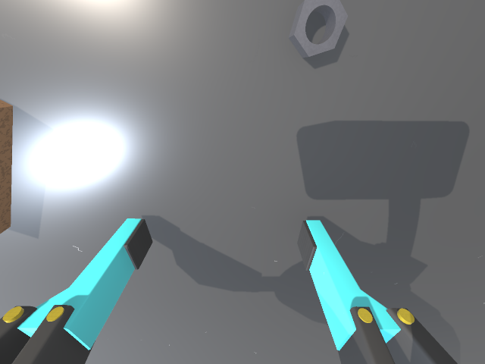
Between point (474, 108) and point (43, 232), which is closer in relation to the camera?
point (474, 108)

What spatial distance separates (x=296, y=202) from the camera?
0.12 meters

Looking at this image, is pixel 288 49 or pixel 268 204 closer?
pixel 288 49

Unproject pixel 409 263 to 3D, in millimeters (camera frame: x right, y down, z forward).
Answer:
(143, 70, 156)

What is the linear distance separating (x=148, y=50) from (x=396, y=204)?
16.1cm

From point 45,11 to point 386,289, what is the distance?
0.968 feet

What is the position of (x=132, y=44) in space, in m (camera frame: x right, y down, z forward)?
(-0.043, -0.054, 0.071)

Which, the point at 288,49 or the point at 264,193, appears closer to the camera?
the point at 288,49

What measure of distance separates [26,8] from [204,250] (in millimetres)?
145

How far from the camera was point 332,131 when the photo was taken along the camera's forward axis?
9.2 centimetres

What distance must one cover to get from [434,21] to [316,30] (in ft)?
0.15

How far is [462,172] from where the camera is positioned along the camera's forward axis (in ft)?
0.35

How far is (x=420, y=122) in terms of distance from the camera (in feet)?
0.30

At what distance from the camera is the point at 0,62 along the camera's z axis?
0.07 meters

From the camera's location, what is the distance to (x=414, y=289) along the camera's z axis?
179mm

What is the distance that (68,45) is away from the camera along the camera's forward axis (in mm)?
71

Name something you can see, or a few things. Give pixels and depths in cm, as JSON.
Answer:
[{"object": "nut", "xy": [332, 29], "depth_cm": 6.5}]

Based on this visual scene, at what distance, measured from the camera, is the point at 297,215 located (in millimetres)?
123
